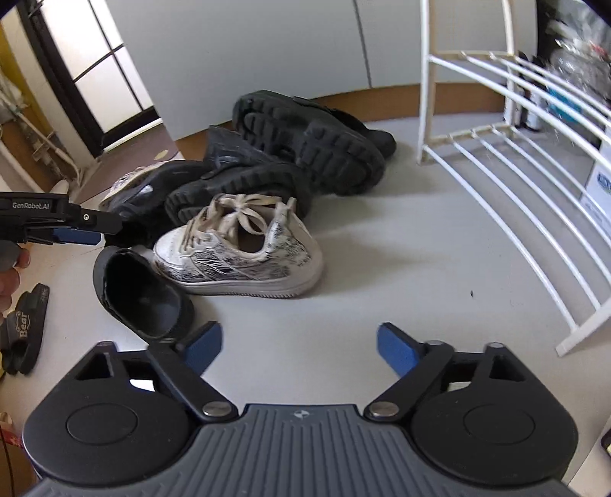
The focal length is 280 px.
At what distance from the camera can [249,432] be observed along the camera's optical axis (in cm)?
5.0

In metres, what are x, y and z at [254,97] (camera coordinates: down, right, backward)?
(-0.244, -0.071, -0.372)

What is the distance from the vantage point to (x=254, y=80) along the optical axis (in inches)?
20.38

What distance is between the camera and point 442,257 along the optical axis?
1.171 feet

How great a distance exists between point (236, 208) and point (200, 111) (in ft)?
1.241

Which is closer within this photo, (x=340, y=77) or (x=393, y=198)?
(x=393, y=198)

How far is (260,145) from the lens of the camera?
0.445 metres

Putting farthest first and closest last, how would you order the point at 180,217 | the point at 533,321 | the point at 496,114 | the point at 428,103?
the point at 496,114, the point at 180,217, the point at 428,103, the point at 533,321

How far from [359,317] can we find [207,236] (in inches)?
8.38

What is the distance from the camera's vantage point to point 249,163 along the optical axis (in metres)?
0.467

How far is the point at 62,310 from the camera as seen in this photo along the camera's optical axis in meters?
0.499

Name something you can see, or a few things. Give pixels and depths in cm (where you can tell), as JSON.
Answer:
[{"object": "dark grey slip-on", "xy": [141, 294], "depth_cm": 42.5}, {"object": "white wire shoe rack", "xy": [526, 183]}]

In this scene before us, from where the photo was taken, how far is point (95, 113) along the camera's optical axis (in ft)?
3.067

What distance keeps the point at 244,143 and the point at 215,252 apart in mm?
265

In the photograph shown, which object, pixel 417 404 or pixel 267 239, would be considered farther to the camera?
pixel 267 239

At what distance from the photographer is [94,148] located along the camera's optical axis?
1.048m

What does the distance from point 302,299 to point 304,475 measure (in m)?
0.335

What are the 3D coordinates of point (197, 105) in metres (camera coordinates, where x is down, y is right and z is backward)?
(-0.355, -0.239, -0.549)
